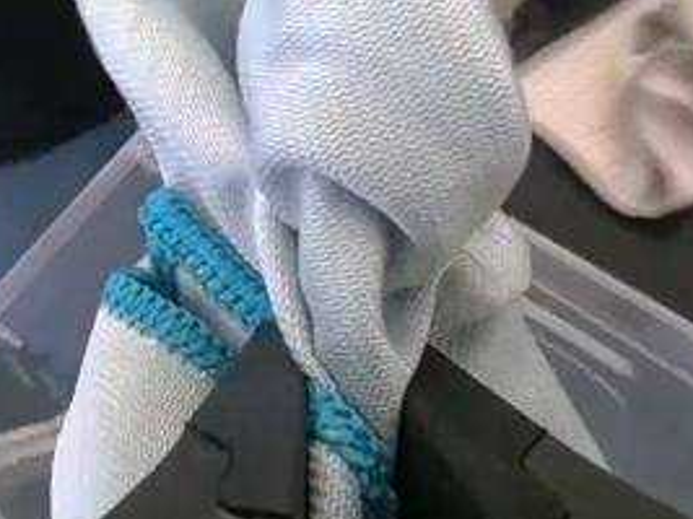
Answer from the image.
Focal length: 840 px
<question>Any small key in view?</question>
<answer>no</answer>
